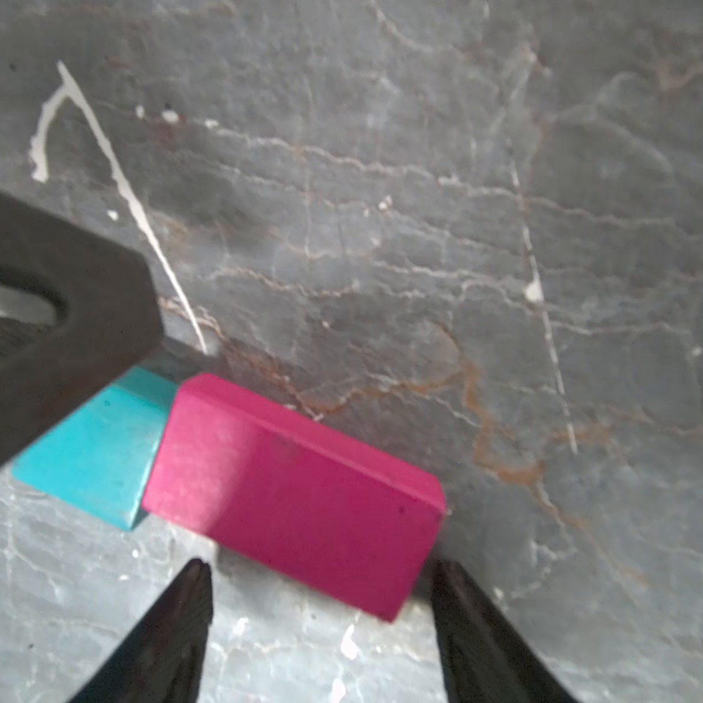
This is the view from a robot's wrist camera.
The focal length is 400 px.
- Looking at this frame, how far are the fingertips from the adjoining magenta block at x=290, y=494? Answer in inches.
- About 1.1in straight-line.
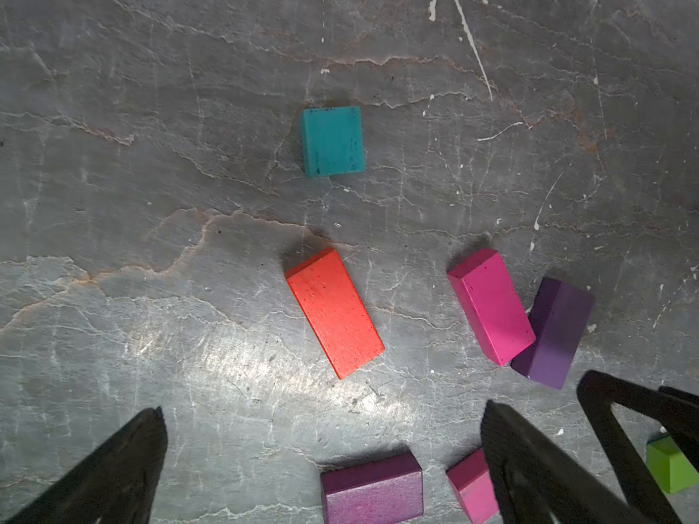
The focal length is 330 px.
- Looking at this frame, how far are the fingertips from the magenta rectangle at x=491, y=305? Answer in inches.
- About 5.5in straight-line.
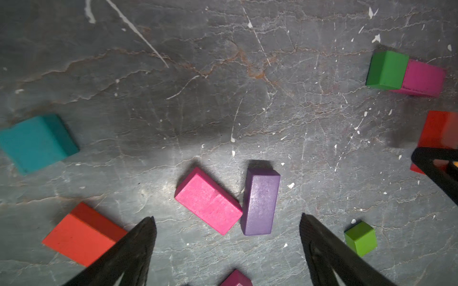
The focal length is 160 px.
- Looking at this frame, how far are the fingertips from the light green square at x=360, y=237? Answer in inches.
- About 7.8in straight-line.
